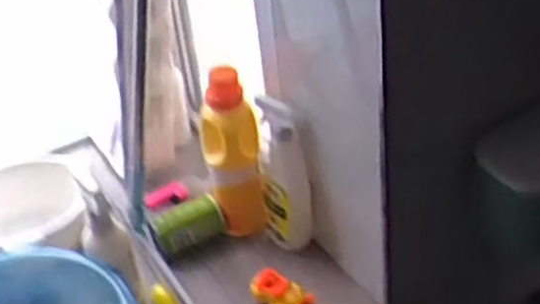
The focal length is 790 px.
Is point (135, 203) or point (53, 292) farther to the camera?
point (135, 203)

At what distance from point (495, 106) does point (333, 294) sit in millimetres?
411

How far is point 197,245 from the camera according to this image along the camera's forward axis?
4.112ft

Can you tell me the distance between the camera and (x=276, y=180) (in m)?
1.19

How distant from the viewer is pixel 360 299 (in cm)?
114.2

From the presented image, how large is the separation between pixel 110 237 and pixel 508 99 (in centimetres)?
66.0

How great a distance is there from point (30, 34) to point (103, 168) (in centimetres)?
28.8

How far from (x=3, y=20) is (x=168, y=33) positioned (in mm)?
319

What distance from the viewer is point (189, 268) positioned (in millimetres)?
1206

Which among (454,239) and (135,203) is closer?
(454,239)

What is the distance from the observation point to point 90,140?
1584mm

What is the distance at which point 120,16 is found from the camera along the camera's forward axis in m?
1.28

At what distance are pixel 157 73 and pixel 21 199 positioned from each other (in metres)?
0.34

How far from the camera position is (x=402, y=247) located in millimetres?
1140

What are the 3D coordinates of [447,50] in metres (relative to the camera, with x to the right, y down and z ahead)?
(0.262, -0.150, 1.181)

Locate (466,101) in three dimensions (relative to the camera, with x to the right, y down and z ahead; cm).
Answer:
(31.0, -7.9, 125.7)

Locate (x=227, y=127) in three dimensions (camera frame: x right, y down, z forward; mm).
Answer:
(-65, -38, 1203)

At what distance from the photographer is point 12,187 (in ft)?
4.61

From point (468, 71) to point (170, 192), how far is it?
544 millimetres

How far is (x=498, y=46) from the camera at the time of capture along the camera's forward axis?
1.20 metres

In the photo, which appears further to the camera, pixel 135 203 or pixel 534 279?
pixel 135 203
